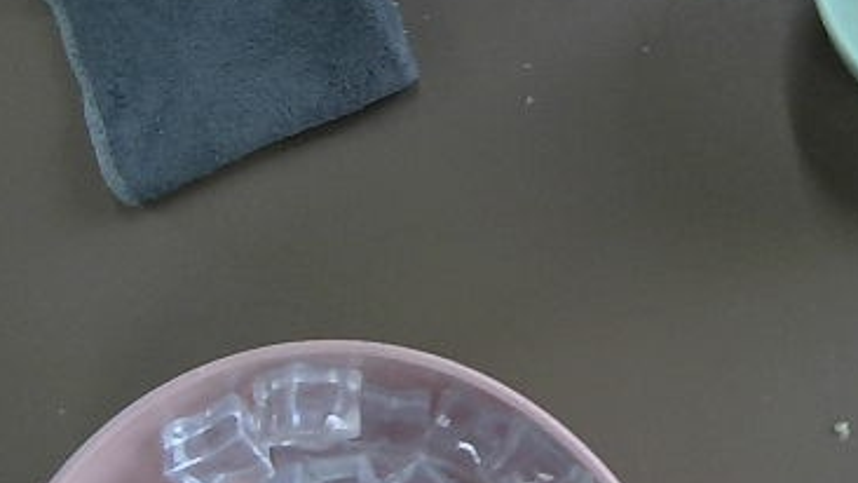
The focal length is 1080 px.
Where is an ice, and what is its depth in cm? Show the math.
Location: (216, 460)
Opposite edges: (168, 476), (253, 437)
Span in pixels = sqrt((253 - 168)**2 + (476 - 437)**2) = 94 px
Physical span ~ 2.5 cm
Distance = focal length * physical span / span in pixels = 1080 * 2.5 / 94 = 28.7 cm
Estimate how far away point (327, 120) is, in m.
0.400
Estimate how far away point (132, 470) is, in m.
0.306
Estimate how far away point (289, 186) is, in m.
0.405
